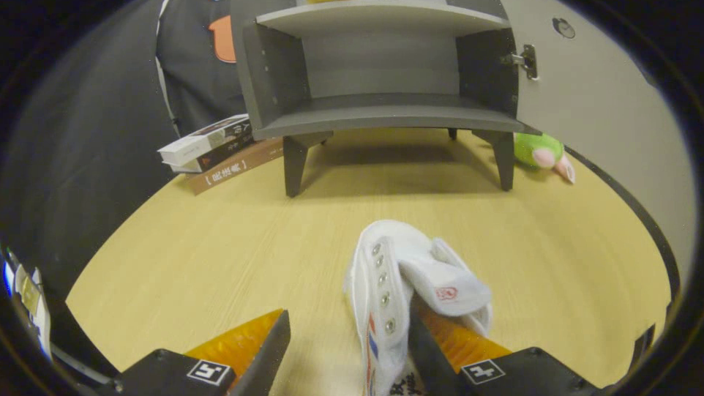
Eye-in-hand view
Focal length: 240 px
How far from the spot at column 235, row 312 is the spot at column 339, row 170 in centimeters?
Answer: The actual distance between the spot at column 339, row 170 and the spot at column 235, row 312 is close to 33.1 centimeters.
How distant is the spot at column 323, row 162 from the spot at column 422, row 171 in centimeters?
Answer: The Euclidean distance from the spot at column 422, row 171 to the spot at column 323, row 162 measures 19.7 centimeters.
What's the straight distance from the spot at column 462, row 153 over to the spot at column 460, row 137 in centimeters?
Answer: The straight-line distance between the spot at column 462, row 153 and the spot at column 460, row 137 is 12.9 centimeters.
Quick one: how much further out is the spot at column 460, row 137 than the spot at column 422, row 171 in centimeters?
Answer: The extra depth of the spot at column 460, row 137 over the spot at column 422, row 171 is 16.0 centimeters.
